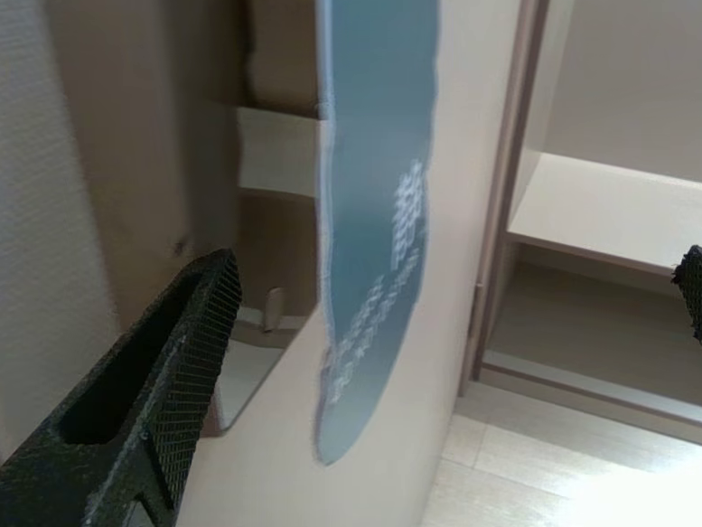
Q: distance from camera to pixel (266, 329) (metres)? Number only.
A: 0.172
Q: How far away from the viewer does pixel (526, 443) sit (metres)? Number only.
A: 1.207
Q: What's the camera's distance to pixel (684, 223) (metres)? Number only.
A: 1.244
